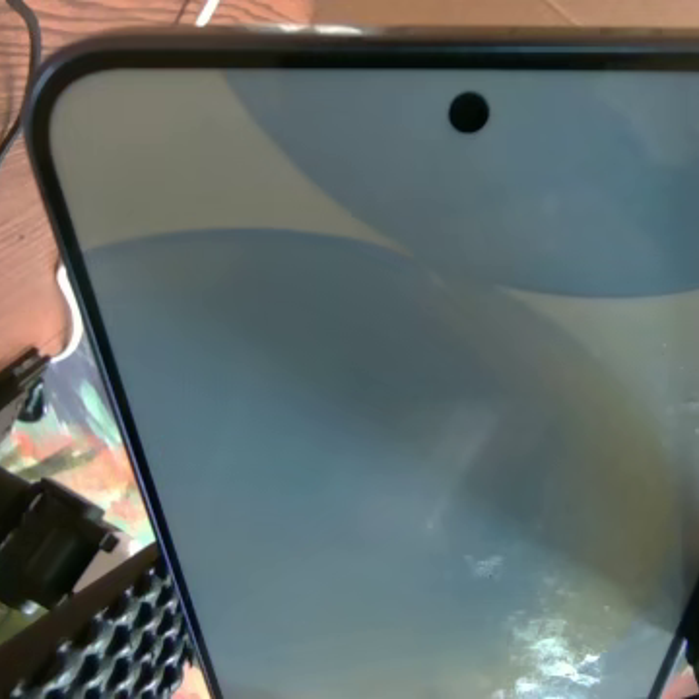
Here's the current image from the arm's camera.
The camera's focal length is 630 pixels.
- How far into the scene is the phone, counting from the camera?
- 6.3 cm
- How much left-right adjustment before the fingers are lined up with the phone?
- 0.5 cm to the right
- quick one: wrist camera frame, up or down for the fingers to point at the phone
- Up
